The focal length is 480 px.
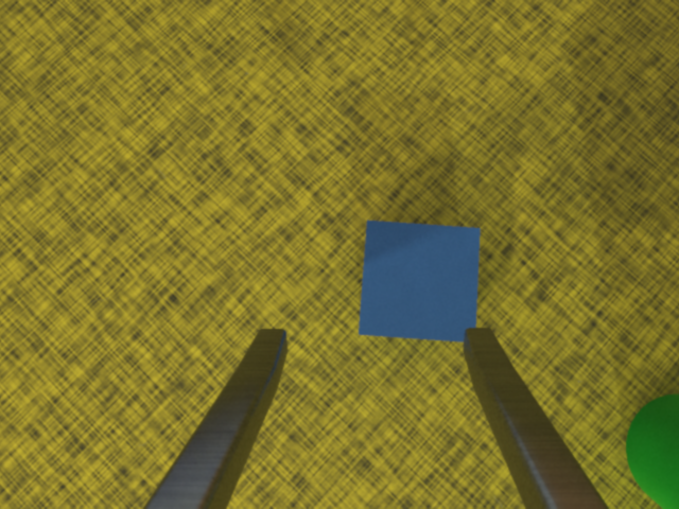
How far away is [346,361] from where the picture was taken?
8.75 inches

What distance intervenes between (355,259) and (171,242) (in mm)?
88

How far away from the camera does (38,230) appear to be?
0.243 metres

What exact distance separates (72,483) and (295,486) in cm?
9.9

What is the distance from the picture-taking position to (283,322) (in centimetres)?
22.7

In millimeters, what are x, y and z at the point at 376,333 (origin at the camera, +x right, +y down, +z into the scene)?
(14, 30, 180)

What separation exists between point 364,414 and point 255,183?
0.394 feet

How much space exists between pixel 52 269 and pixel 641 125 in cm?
29.3

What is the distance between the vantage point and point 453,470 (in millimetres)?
212

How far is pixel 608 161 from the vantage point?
0.738 feet

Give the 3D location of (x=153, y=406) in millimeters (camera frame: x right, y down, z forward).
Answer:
(-84, 69, 227)

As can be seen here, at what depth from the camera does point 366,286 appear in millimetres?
182

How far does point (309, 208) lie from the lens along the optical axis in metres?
0.234

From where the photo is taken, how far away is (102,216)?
9.50 inches

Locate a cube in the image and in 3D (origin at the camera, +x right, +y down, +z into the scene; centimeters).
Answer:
[419,281], at (3.1, 1.0, 18.1)
